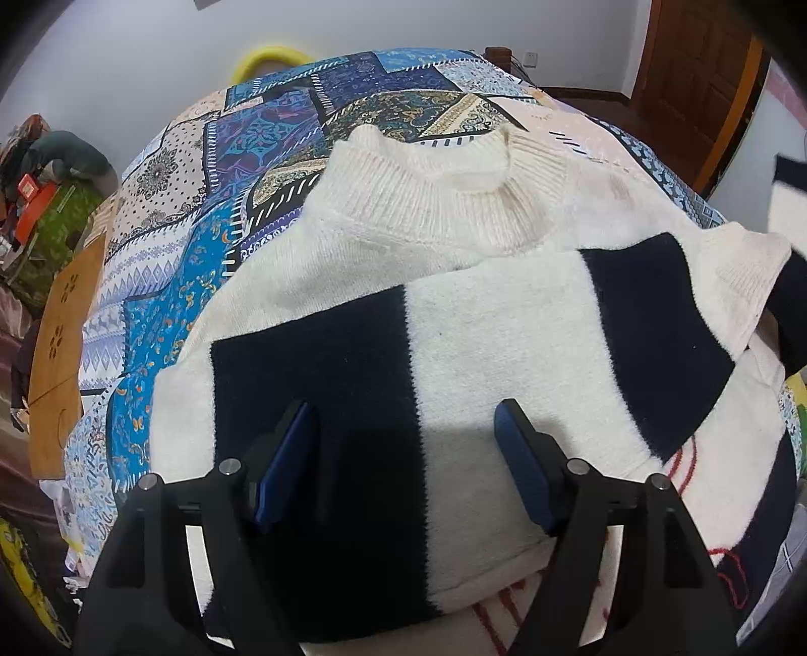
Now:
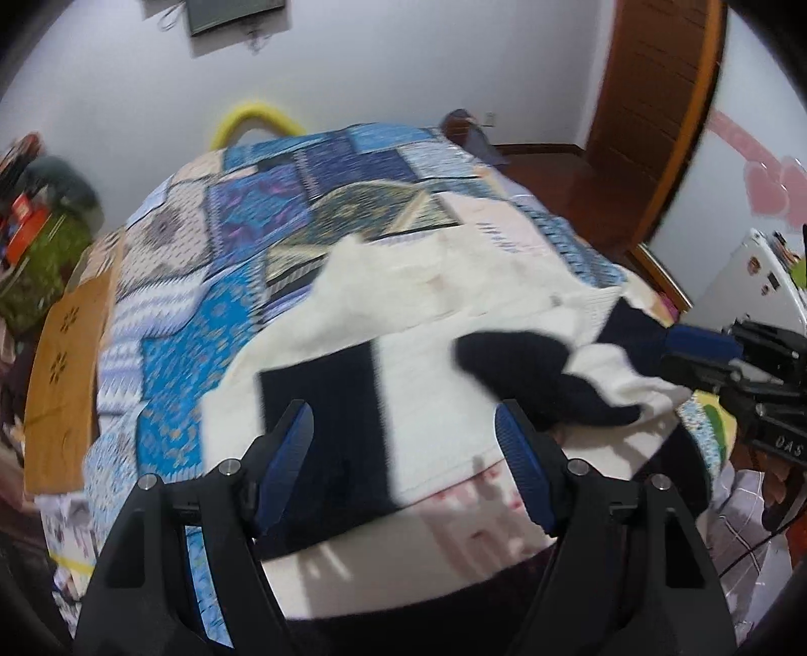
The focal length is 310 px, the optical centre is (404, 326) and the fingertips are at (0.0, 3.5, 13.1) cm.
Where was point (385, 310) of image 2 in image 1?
[418, 237]
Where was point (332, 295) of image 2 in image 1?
[331, 215]
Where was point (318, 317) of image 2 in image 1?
[308, 250]
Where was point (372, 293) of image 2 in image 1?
[398, 210]
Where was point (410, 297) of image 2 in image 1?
[461, 217]
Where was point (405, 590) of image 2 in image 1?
out of view
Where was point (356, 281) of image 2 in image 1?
[371, 191]
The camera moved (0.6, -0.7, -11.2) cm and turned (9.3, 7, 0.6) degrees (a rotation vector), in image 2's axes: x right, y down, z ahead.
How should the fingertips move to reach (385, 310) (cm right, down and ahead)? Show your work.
In image 1: (418, 237)
Lens distortion: too large to triangulate
Depth ≈ 25.6 cm
Right of the camera = (x − centre x) × depth ÷ focal length = (385 − 404) × 25.6 ÷ 310 = -1.6 cm
Down from the camera = (y − centre y) × depth ÷ focal length = (310 − 326) × 25.6 ÷ 310 = -1.3 cm
Offset = (right, down, depth) − fingertips = (-1.6, -1.3, 25.6) − (0.0, 3.5, 13.1) = (-1.6, -4.8, 12.5) cm
Between the fingers? no
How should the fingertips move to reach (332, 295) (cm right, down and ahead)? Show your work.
In image 1: (331, 215)
Lens distortion: small
Corrected for the turn = (331, 215) rotated by (-9.3, -7, -0.6) degrees = (293, 267)
Parallax in x = 293 − 332 = -39 px
Pixels from centre = 293 − 404 = -111 px
Depth = (focal length × move right − pixels from centre × move ahead) ÷ parallax = (310 × 0.6 − (-111) × (-11.2)) ÷ (-39) = (186 − 1243.2) ÷ (-39) = -1057.2 ÷ (-39) = 27.1 cm
Right of the camera ≈ -6.4 cm
Down from the camera ≈ -2.7 cm
Offset = (right, down, depth) − fingertips = (-6.4, -2.7, 27.1) − (0.0, 3.5, 13.1) = (-6.4, -6.2, 14.0) cm
Between the fingers? no
